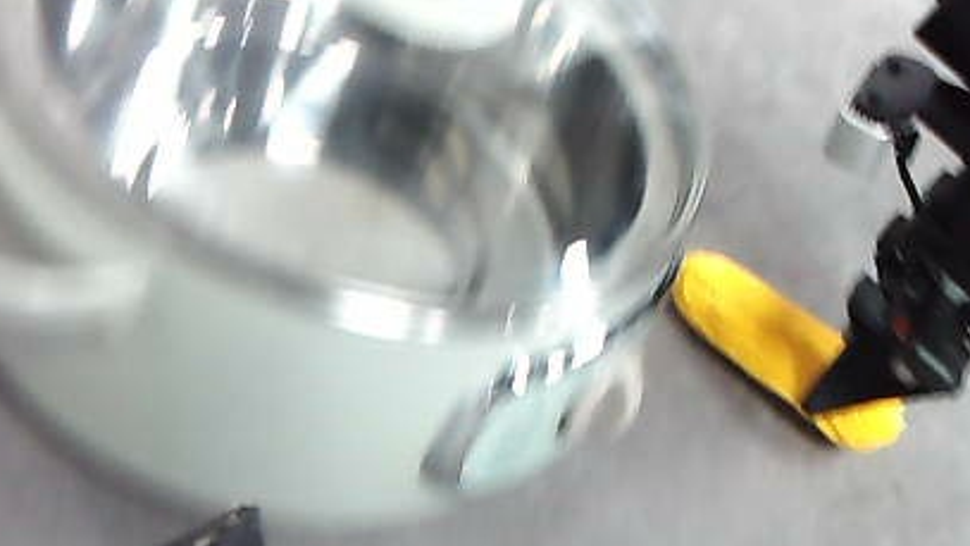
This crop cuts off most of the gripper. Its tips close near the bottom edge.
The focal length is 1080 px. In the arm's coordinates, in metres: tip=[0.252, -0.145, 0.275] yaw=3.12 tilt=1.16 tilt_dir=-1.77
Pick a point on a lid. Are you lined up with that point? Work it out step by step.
Lid: at (470, 132)
Where the gripper would land if it went straight down: below the image
Gap right in the image ≈ 0.001 m
Gap up in the image ≈ 0.308 m
Image right, in the arm's axes = (cos(yaw), sin(yaw)) = (cos(3.12), sin(3.12)) = (-1.000, 0.022)
Image up, in the arm's axes = (-sin(yaw), cos(yaw)) = (-0.022, -1.000)
Move = gap right × image right + gap up × image up = 0.001 × (-1.000, 0.022) + 0.308 × (-0.022, -1.000) = (-0.008, -0.308) m
Target = tip + move = (0.252, -0.145) + (-0.008, -0.308) = (0.244, -0.453) m
Distance to move = √((-0.008)² + (-0.308)²) = 0.308 m
Lined up (within 0.02 m)? 0.308 ≥ 0.02, so no
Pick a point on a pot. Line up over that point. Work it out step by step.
Pot: at (315, 149)
Where the gripper would land if it went straight down: below the image
Gap right in the image ≈ -0.059 m
Gap up in the image ≈ 0.314 m
Image right, in the arm's axes = (cos(yaw), sin(yaw)) = (cos(3.12), sin(3.12)) = (-1.000, 0.022)
Image up, in the arm's axes = (-sin(yaw), cos(yaw)) = (-0.022, -1.000)
Move = gap right × image right + gap up × image up = -0.059 × (-1.000, 0.022) + 0.314 × (-0.022, -1.000) = (0.052, -0.315) m
Target = tip + move = (0.252, -0.145) + (0.052, -0.315) = (0.304, -0.460) m
Distance to move = √(0.052² + (-0.315)²) = 0.319 m
Lined up before moving (within 0.02 m)? 0.319 ≥ 0.02, so no
